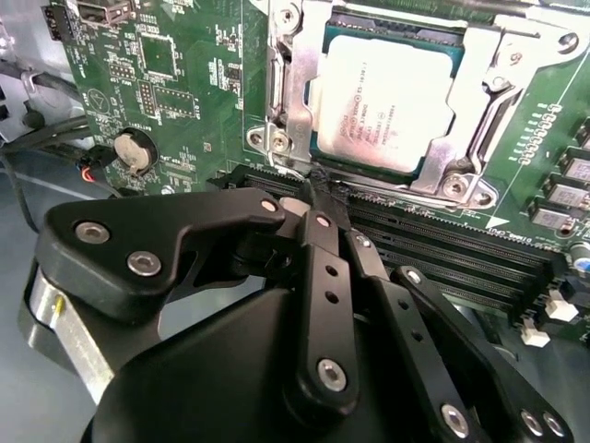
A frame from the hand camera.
The z-distance from the camera to the surface at (44, 96) is twenty-one centimetres.
From where the picture was taken, the surface at (322, 409) is about six centimetres away.
Between the surface at (561, 251) and the surface at (486, 43), the one lying at greater depth is the surface at (561, 251).
The z-distance from the camera to the surface at (447, 317) is ten centimetres.
The surface at (197, 168) appears at a camera distance of eighteen centimetres.
From where the picture was taken, the surface at (315, 46) is about twelve centimetres away.
